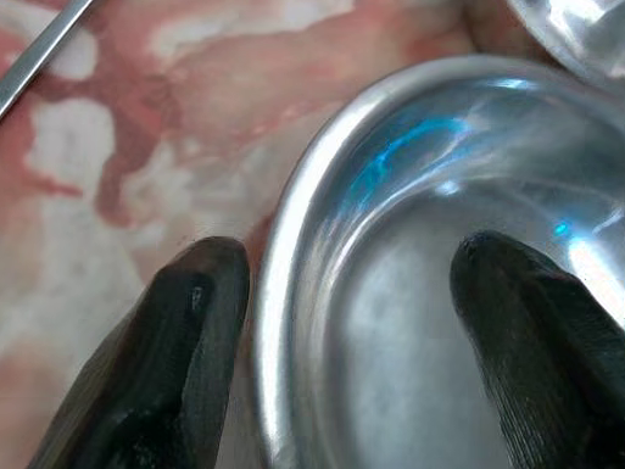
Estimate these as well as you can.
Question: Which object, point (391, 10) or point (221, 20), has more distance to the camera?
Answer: Point (391, 10)

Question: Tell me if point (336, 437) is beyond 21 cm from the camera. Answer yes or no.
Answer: No

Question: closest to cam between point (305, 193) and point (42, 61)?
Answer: Point (305, 193)

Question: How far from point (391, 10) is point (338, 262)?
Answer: 12.0 cm

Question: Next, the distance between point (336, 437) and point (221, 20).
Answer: 13.6 cm

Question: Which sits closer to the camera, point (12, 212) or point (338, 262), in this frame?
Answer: Point (12, 212)

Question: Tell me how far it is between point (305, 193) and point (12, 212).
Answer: 7.3 cm

